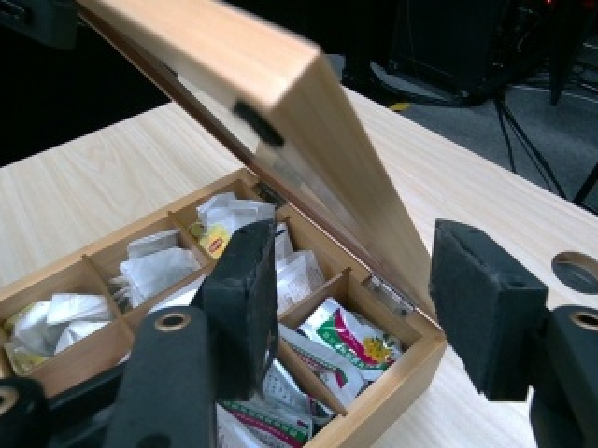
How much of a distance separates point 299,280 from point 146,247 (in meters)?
0.122

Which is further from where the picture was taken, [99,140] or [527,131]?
[527,131]

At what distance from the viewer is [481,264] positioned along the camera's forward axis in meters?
0.075

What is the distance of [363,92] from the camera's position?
1.729 metres

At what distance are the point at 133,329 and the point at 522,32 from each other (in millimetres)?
1996

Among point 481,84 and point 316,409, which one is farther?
point 481,84

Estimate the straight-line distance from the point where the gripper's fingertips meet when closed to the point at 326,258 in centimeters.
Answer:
18.8

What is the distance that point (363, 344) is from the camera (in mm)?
262

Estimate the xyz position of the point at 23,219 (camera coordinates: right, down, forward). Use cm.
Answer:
(-29.8, -0.5, 45.2)

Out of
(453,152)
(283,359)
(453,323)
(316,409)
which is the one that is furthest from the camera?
(453,152)

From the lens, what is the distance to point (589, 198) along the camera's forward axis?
1.291 m

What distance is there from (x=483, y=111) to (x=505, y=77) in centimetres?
16.3

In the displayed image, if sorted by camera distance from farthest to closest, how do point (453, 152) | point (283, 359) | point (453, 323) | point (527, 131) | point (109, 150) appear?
point (527, 131) > point (109, 150) > point (453, 152) > point (283, 359) > point (453, 323)

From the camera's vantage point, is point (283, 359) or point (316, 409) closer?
point (316, 409)

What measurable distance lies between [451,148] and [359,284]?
0.986ft

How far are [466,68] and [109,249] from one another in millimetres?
1685

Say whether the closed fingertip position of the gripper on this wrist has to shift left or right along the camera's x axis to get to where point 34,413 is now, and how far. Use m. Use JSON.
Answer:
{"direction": "left", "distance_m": 0.049}

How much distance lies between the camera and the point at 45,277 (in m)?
0.298

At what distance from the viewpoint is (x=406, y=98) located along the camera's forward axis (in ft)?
5.723

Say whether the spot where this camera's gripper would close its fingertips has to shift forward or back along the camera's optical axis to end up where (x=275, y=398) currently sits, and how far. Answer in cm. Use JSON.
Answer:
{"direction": "forward", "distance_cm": 11.3}

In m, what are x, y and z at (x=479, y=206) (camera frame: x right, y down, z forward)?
(0.195, -0.019, 0.428)

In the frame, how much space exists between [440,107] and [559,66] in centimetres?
47.7

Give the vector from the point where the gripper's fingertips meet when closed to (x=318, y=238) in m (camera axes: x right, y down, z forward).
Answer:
(0.001, 0.004, 0.191)

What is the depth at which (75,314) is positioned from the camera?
0.285 m

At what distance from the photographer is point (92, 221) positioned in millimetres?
444

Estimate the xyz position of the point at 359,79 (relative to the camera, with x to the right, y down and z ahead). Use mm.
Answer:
(256, -608, 1690)

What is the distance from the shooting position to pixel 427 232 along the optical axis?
0.404m
